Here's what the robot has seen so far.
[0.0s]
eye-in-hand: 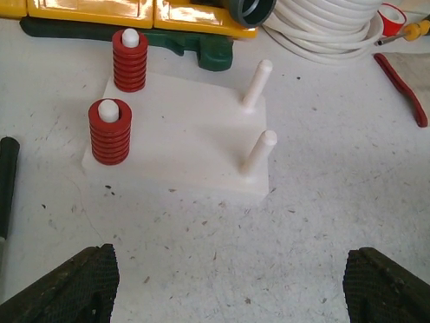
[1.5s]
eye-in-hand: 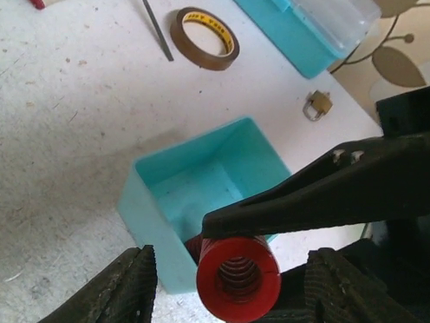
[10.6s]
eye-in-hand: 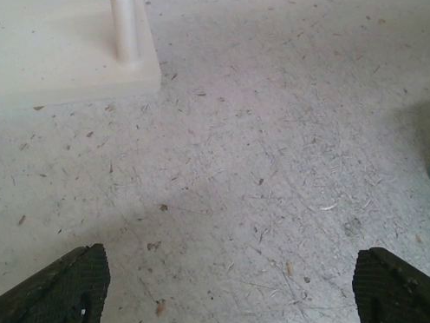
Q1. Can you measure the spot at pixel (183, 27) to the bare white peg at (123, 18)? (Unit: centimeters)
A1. Close to 9.1 cm.

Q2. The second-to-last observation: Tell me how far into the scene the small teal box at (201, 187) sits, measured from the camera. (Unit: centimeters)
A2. 35.1 cm.

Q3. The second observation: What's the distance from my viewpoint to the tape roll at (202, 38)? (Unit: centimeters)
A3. Close to 46.9 cm.

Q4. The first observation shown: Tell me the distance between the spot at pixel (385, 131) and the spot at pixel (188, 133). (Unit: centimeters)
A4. Looks like 24.1 cm.

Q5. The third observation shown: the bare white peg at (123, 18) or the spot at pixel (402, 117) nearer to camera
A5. The bare white peg at (123, 18), it seems.

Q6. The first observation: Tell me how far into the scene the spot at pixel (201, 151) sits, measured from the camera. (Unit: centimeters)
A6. 31.3 cm, roughly.

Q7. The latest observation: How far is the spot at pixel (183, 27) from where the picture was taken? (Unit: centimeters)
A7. That's 27.9 cm.

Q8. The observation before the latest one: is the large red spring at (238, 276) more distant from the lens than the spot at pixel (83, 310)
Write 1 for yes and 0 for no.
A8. 1

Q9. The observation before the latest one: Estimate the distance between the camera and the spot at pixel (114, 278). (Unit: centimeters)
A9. Depth: 7.5 cm.

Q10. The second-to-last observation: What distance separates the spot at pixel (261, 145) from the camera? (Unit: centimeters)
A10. Its depth is about 33.6 cm.

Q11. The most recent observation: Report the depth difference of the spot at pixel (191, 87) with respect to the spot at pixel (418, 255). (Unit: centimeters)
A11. Depth difference is 3.9 cm.

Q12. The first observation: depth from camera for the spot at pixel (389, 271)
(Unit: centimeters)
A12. 7.7 cm, roughly.

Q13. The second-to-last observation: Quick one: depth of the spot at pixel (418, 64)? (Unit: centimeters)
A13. 57.3 cm, roughly.

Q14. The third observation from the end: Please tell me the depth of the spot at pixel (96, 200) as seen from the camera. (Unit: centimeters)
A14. Roughly 27.7 cm.

